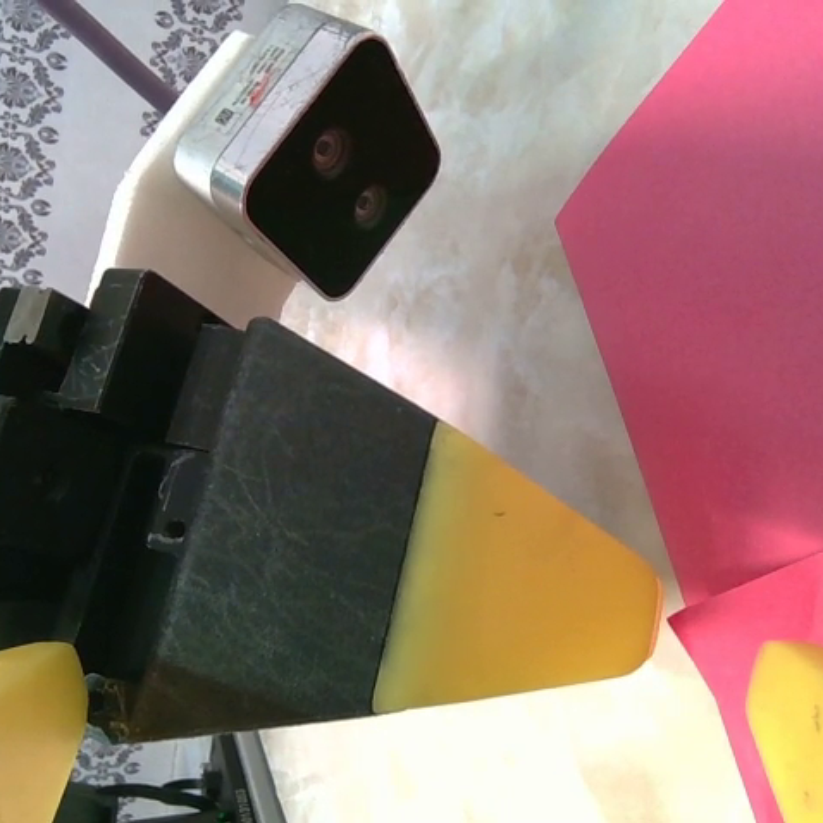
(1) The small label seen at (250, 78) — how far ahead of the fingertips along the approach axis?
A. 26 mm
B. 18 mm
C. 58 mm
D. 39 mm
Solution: C.
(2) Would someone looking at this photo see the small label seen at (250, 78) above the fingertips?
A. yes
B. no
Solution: A.
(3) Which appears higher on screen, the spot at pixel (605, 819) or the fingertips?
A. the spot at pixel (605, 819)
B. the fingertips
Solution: B.
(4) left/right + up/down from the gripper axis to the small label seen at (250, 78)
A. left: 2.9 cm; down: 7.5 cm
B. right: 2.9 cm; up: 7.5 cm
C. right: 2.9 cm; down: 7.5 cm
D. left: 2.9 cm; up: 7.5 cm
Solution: D.
